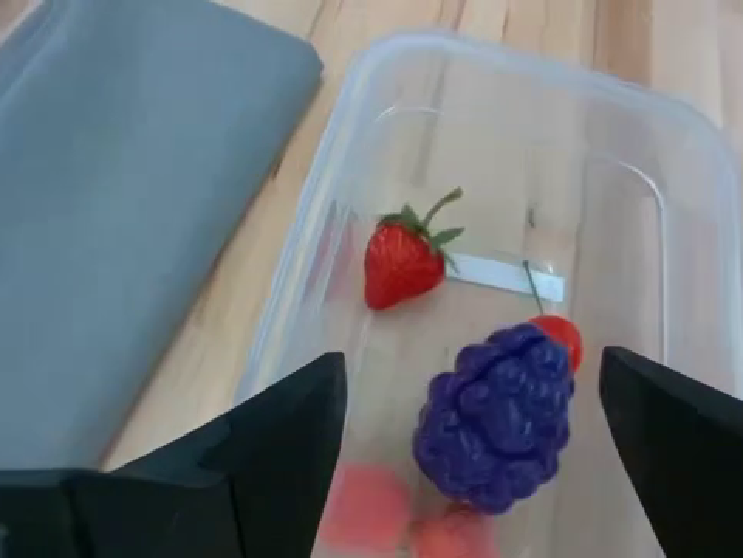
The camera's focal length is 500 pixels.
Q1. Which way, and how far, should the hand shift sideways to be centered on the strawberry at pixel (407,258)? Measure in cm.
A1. 1.7 cm to the left

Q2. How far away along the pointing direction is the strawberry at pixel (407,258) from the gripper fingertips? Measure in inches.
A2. around 3.2 in

